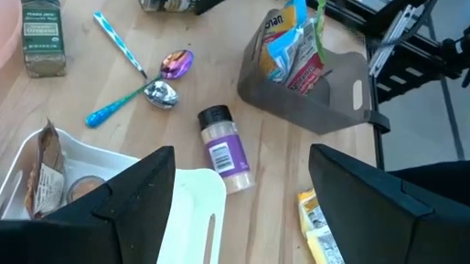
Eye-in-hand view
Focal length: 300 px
Operator: Could you tell me the width of the small jar at <221, 139>?
A: 4.3 centimeters B: 2.7 centimeters
Robot: A
Operator: What's the physical length of the small jar at <221, 139>?
A: 11.0 centimeters B: 23.8 centimeters C: 2.3 centimeters D: 5.1 centimeters
Robot: A
Operator: depth from camera for the food packet at <44, 194>
A: 23.8 centimeters B: 7.2 centimeters C: 13.1 centimeters D: 43.3 centimeters
Robot: A
Operator: What distance is there between the food packet at <44, 194> and the spoon at <176, 63>?
A: 23.8 centimeters B: 15.3 centimeters C: 9.8 centimeters
Robot: A
